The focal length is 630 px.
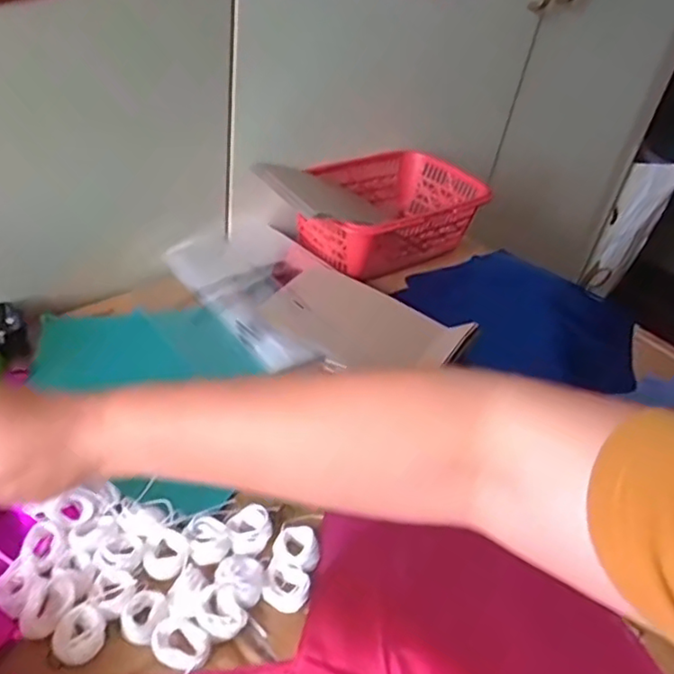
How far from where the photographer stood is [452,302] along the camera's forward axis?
2.370 feet

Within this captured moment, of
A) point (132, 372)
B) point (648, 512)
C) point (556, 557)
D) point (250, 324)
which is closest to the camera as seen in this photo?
point (648, 512)

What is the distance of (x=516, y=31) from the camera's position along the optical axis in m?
0.878

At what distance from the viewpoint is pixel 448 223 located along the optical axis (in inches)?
29.17

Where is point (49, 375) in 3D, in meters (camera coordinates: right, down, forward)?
(-0.231, 0.031, 0.499)

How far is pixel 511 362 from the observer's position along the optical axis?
723 mm

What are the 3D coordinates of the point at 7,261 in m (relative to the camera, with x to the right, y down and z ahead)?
(-0.335, -0.076, 0.633)

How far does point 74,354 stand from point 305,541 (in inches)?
9.75

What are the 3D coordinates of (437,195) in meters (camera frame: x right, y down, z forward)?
(0.122, -0.174, 0.789)

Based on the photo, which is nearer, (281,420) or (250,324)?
(281,420)

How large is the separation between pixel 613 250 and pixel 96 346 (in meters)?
1.389

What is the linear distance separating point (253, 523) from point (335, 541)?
55 mm

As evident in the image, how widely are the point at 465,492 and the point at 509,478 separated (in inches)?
0.92

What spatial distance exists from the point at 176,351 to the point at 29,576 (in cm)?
21.5

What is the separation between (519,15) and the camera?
2.813 feet

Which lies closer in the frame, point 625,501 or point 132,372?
point 625,501

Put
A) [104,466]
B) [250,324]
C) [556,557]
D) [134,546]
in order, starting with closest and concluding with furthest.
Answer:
[556,557], [104,466], [134,546], [250,324]

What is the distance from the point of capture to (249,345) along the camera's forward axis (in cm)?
55.4

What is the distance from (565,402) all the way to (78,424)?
0.241 metres

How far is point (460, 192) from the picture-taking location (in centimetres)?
76.5

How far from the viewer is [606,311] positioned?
0.726 meters

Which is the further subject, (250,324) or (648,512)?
(250,324)

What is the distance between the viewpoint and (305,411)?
319mm
